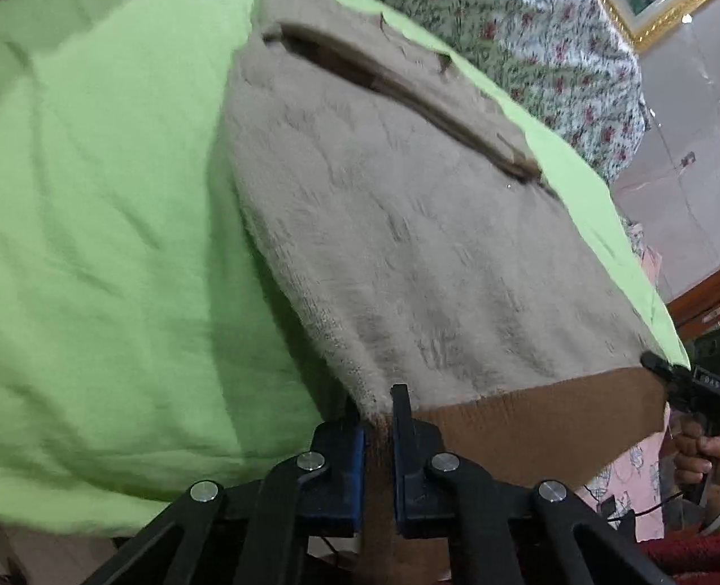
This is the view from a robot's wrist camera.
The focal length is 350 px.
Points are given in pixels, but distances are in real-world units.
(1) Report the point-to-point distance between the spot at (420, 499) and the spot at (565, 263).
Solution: 38.3cm
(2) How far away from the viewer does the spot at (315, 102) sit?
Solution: 24.7cm
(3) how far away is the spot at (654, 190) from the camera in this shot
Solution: 128.7cm
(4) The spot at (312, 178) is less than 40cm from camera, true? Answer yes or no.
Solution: yes
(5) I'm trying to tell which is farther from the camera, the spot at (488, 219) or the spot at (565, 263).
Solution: the spot at (565, 263)
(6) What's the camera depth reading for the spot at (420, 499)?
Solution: 6.8cm
